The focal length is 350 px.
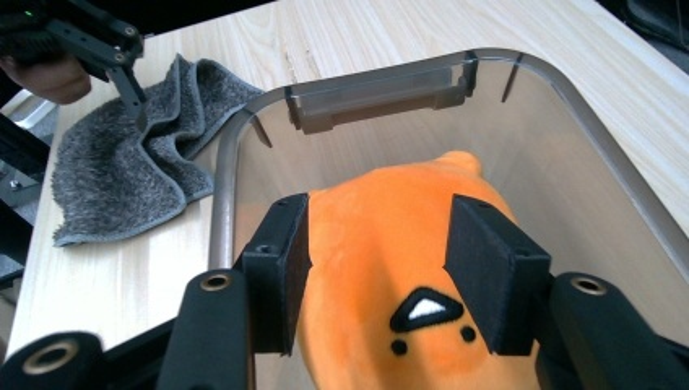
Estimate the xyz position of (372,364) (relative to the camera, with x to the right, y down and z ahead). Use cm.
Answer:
(1.1, 6.5, 13.4)

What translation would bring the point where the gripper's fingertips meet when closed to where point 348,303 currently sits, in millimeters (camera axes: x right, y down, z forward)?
(-7, 39, 37)

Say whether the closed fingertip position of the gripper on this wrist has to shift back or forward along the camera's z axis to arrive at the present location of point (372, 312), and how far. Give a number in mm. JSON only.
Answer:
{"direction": "forward", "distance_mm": 29}

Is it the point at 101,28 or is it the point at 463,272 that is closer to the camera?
the point at 463,272

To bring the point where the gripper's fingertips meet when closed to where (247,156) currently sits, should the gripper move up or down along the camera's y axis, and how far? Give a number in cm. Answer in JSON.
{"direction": "up", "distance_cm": 2.5}

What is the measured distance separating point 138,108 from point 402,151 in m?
0.177

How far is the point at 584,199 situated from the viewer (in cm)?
15.8

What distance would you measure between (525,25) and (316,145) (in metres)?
0.314

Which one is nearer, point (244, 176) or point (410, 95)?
point (244, 176)

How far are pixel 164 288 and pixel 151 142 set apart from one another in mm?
120

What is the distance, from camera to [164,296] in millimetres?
268

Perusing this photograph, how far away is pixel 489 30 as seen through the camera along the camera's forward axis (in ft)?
1.248

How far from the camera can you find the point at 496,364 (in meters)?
0.109

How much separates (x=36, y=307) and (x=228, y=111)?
22.4 cm

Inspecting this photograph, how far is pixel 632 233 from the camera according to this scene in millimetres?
133

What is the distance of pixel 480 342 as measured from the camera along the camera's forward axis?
0.128m

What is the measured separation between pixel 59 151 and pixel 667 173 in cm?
52.3

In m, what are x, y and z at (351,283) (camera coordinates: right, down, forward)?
(0.003, 0.038, 0.152)

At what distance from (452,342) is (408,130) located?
0.394ft

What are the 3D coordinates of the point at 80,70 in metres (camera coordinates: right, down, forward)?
(-0.209, -0.099, 0.278)

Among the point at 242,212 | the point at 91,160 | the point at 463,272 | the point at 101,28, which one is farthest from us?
the point at 91,160

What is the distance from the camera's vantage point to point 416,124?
0.668 ft

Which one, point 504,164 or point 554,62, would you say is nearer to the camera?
point 504,164

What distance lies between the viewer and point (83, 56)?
245 millimetres

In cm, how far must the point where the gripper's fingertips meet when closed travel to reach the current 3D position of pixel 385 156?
11.1

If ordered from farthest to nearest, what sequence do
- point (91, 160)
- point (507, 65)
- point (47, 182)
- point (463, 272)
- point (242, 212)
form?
1. point (47, 182)
2. point (91, 160)
3. point (507, 65)
4. point (242, 212)
5. point (463, 272)

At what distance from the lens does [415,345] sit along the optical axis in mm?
131
